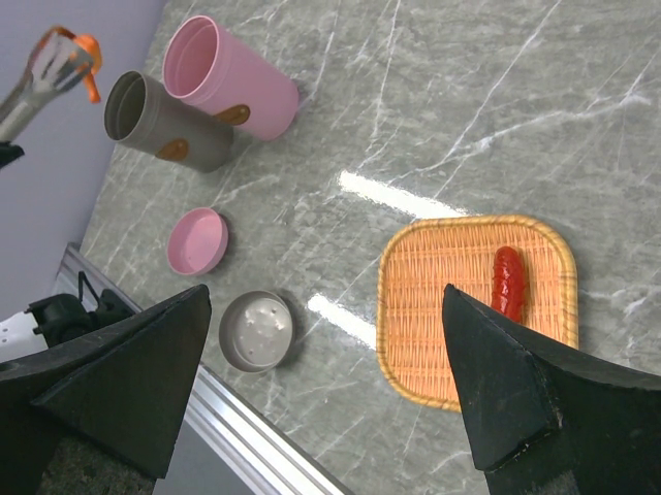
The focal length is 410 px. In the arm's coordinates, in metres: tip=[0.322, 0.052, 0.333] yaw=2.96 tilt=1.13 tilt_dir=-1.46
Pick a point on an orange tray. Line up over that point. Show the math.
Orange tray: at (432, 255)
Where the gripper would land: (497, 308)
Offset right in the image ≈ -0.063 m
Offset up in the image ≈ 0.060 m
Image right, in the arm's axes = (cos(yaw), sin(yaw)) = (cos(2.96), sin(2.96)) = (-0.984, 0.181)
Image up, in the arm's axes = (-sin(yaw), cos(yaw)) = (-0.181, -0.984)
Move = offset right × image right + offset up × image up = -0.063 × (-0.984, 0.181) + 0.060 × (-0.181, -0.984) = (0.051, -0.070) m
New position = tip + move = (0.322, 0.052) + (0.051, -0.070) = (0.373, -0.018) m
Distance to move = √(0.051² + (-0.070)²) = 0.087 m
Lined up already (within 0.02 m)? 0.087 ≥ 0.02, so no
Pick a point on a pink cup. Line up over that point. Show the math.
Pink cup: at (212, 71)
Where the gripper would land: (497, 308)
Offset right in the image ≈ -0.272 m
Offset up in the image ≈ 0.274 m
Image right, in the arm's axes = (cos(yaw), sin(yaw)) = (cos(2.96), sin(2.96)) = (-0.984, 0.181)
Image up, in the arm's axes = (-sin(yaw), cos(yaw)) = (-0.181, -0.984)
Move = offset right × image right + offset up × image up = -0.272 × (-0.984, 0.181) + 0.274 × (-0.181, -0.984) = (0.218, -0.319) m
New position = tip + move = (0.322, 0.052) + (0.218, -0.319) = (0.540, -0.267) m
Distance to move = √(0.218² + (-0.319)²) = 0.386 m
Lined up already (within 0.02 m)? 0.386 ≥ 0.02, so no
